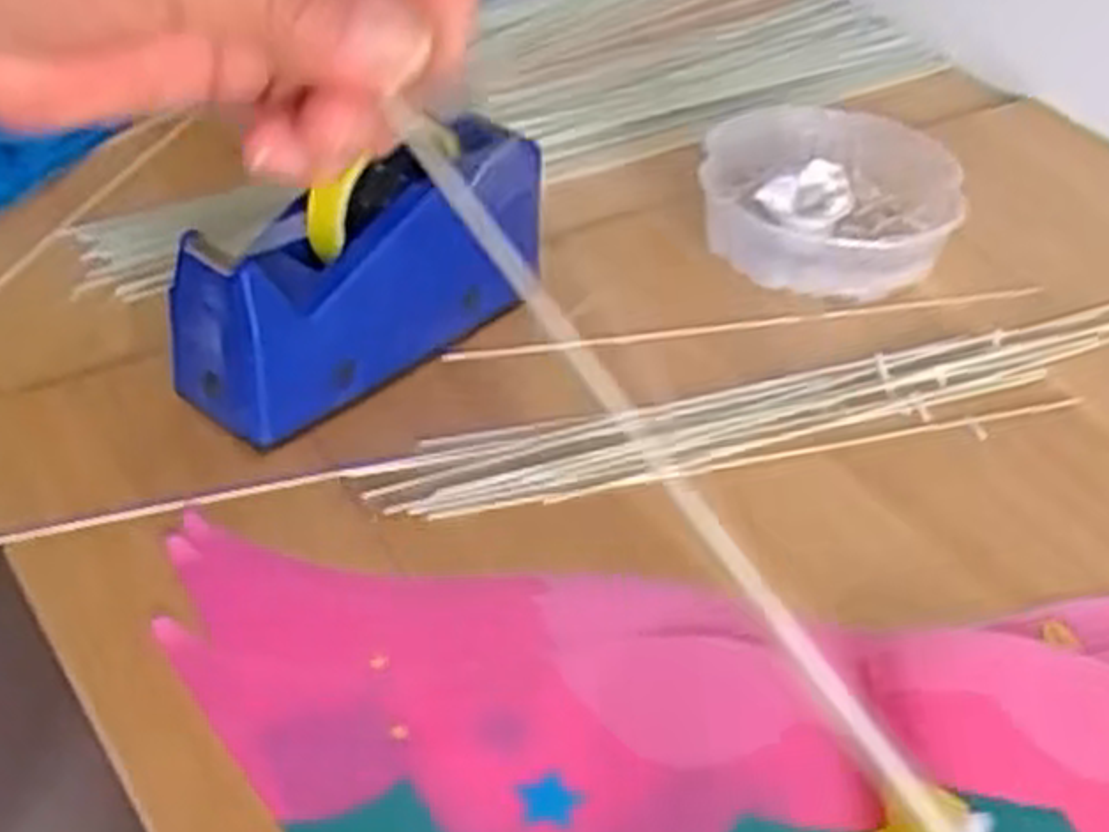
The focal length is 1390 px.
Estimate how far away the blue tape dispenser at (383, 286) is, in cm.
70.9
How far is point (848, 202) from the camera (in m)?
0.804
